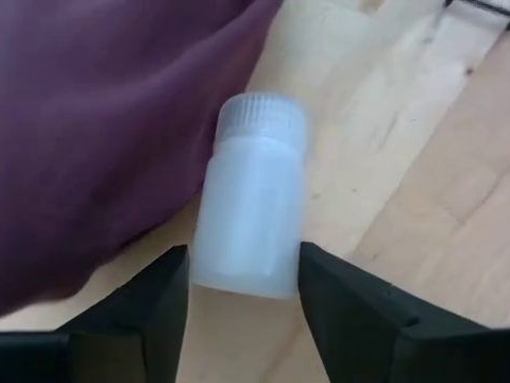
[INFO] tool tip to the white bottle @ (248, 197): 1.9 cm
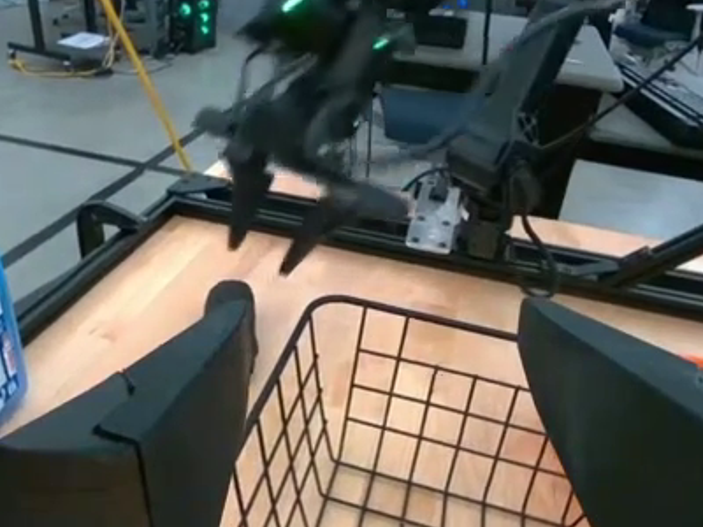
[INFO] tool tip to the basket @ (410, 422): 35.8 cm
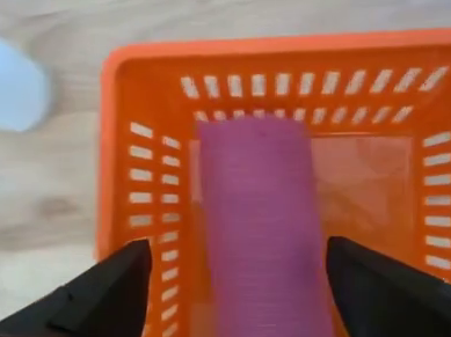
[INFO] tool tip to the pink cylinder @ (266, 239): 2.4 cm
